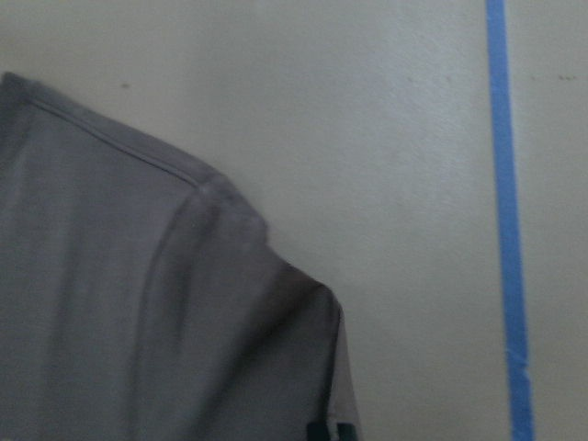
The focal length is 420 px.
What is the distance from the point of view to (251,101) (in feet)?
0.81

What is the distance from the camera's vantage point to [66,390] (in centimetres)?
21.6

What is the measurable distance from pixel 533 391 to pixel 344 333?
88mm

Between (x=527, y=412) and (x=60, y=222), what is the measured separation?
258 mm

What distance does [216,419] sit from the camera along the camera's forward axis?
0.20 meters

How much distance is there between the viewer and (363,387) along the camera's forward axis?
0.661ft

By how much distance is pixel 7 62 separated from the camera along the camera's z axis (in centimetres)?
27.4

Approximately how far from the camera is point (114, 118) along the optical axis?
0.26 m

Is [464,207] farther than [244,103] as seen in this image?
No

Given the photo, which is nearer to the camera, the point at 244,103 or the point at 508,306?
the point at 508,306

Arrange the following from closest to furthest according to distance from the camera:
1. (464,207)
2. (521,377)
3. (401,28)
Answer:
(521,377) → (464,207) → (401,28)

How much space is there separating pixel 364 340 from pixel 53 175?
7.82 inches

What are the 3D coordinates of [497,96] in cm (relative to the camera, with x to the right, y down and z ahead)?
(10.9, -6.7, 23.0)

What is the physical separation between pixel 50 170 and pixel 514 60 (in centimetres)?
27.2

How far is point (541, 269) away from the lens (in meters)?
0.20

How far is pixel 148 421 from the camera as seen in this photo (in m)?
0.21

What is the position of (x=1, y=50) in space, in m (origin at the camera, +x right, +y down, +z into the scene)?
(-0.193, -0.110, 0.277)

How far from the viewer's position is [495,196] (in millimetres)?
216

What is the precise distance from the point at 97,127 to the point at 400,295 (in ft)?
0.65

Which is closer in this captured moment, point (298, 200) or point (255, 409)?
point (255, 409)

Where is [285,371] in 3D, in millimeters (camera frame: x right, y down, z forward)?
(-5, 74, 205)

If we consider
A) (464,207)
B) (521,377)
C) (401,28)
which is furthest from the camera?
(401,28)

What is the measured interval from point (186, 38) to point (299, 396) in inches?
8.54
